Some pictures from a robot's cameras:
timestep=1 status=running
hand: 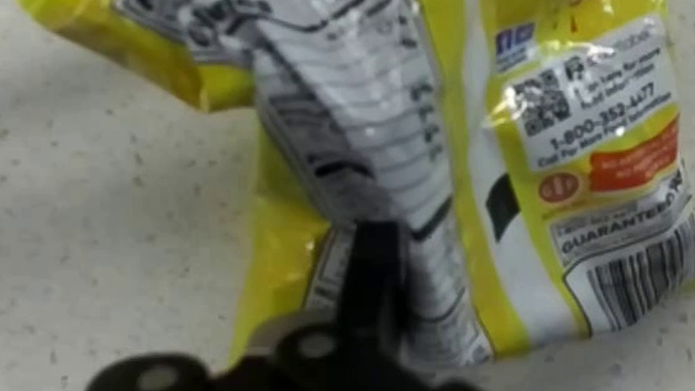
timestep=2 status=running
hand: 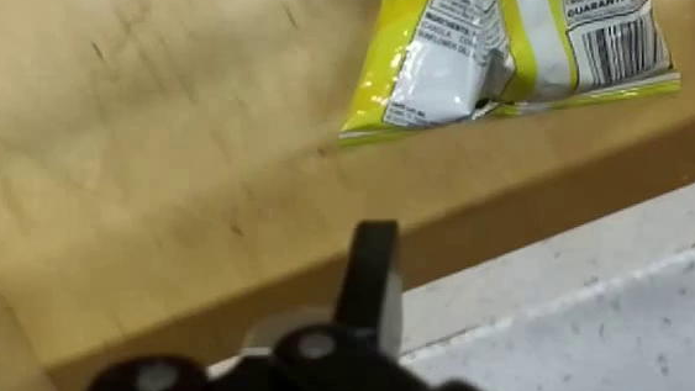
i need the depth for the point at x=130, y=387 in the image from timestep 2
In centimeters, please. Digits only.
11
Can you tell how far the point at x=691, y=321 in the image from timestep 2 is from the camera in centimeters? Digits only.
20
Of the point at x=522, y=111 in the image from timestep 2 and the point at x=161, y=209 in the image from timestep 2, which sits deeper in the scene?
point at x=161, y=209 in the image from timestep 2
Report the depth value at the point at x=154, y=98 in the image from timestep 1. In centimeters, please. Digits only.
21
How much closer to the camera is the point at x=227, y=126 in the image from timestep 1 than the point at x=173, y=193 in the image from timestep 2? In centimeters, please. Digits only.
16
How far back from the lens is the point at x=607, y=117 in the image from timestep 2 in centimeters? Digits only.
35
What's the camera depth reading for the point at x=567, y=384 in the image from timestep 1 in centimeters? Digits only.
24
